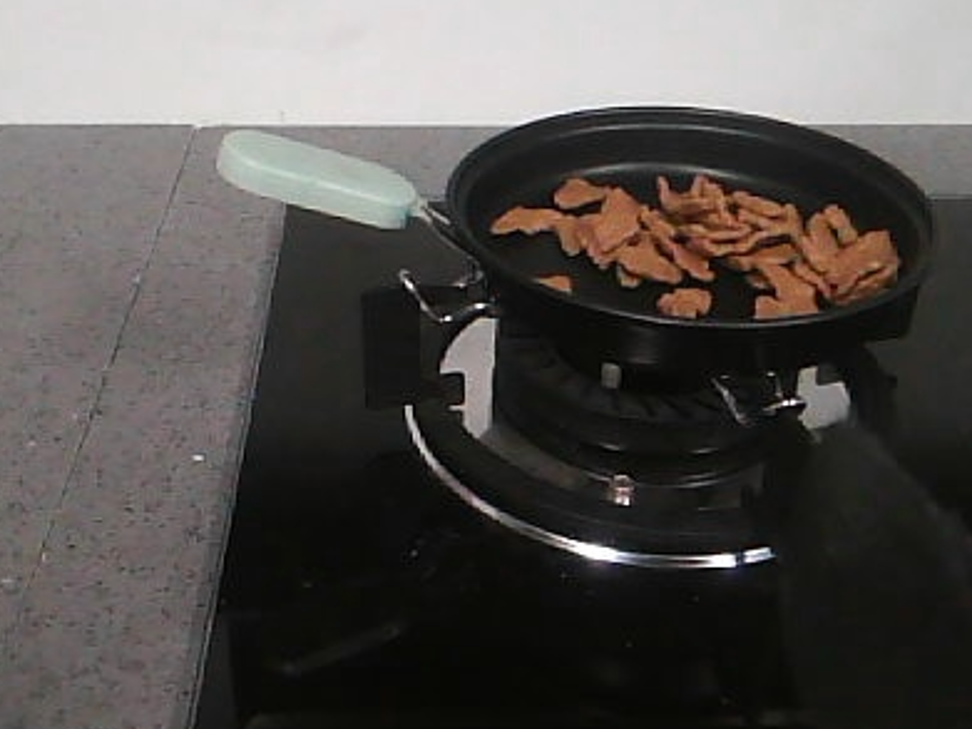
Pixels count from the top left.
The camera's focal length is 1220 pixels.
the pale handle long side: 64 mm.
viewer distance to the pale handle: 380 mm.
